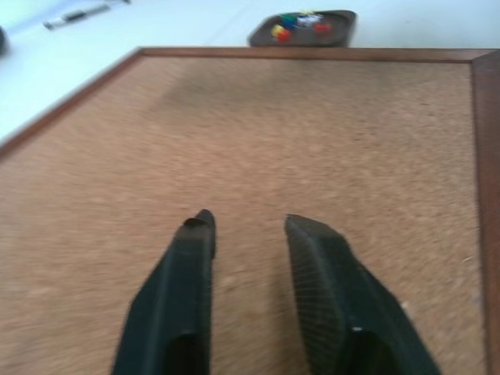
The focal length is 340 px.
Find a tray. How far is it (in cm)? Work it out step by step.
Pixel: (303, 32)
Edges: (256, 29), (354, 29)
Apparent size = 354 - 256 = 98 px
Actual size: about 9.1 cm
Depth = focal length * actual size / apparent size = 340 * 9.1 / 98 = 31.6 cm
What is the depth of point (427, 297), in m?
0.11
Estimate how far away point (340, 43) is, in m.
0.27
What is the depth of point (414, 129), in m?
0.17
